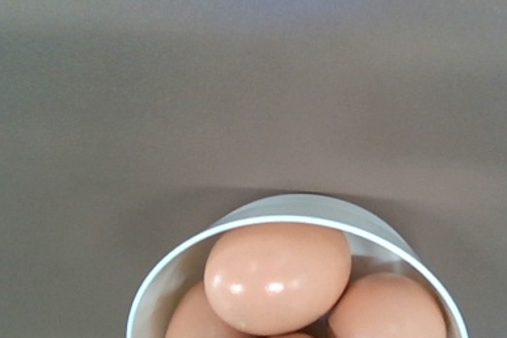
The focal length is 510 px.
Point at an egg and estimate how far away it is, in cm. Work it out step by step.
Location: (277, 275)
Edge pixels: (205, 279), (347, 279)
Span in pixels = 347 - 205 = 142 px
True span ≈ 4.9 cm
Distance = focal length · true span / span in pixels = 510 · 4.9 / 142 = 17.6 cm
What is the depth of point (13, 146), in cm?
19.4
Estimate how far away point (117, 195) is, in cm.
20.1
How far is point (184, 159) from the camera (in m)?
0.192
